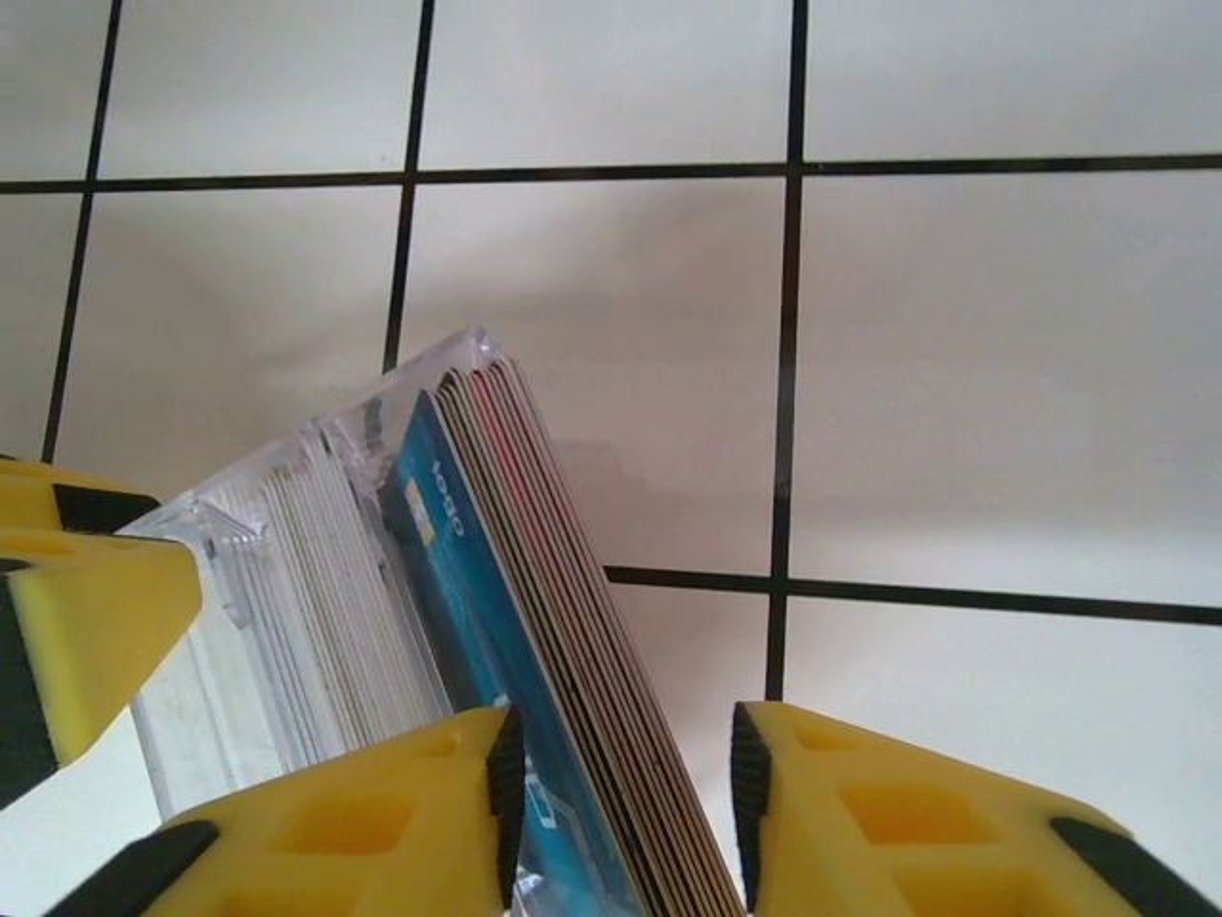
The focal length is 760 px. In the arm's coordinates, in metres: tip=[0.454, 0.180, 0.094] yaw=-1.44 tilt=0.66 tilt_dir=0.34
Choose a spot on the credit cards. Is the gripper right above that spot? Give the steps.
Credit cards: pixel (554, 631)
Going straight down, the gripper lands at: (629, 741)
Gap right in the picture ≈ -0.009 m
Gap up in the picture ≈ 0.014 m
Picture right, in the arm's axes = (cos(yaw), sin(yaw)) = (cos(-1.44), sin(-1.44)) = (0.130, -0.991)
Picture up, in the arm's axes = (-sin(yaw), cos(yaw)) = (0.991, 0.130)
Move = gap right × picture right + gap up × picture up = -0.009 × (0.130, -0.991) + 0.014 × (0.991, 0.130) = (0.013, 0.011) m
Goal = tip + move = (0.454, 0.180) + (0.013, 0.011) = (0.467, 0.191) m
Distance to move = √(0.013² + 0.011²) = 0.017 m
Lined up (within 0.02 m)? 0.017 < 0.02, so yes
